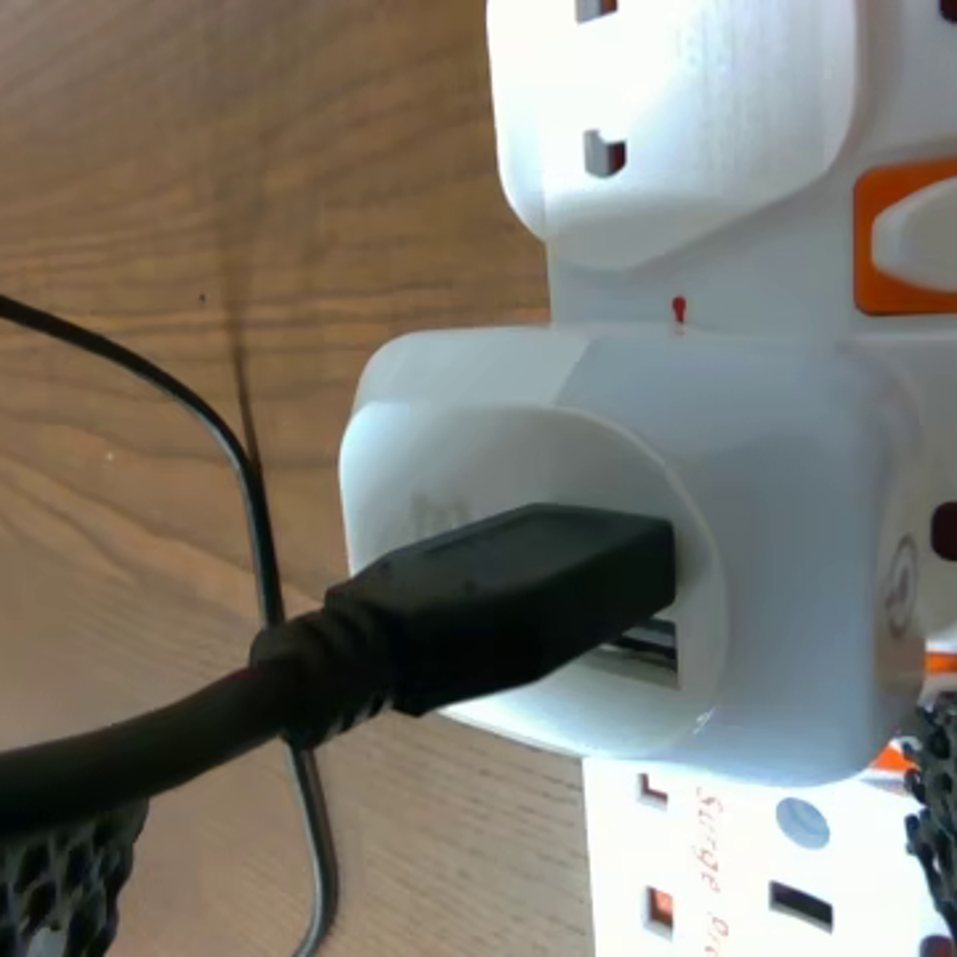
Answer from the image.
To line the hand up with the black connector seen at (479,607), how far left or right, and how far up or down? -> Left 0 millimeters / up 38 millimeters
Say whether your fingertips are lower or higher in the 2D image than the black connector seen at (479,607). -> Lower
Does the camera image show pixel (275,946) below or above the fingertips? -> Below
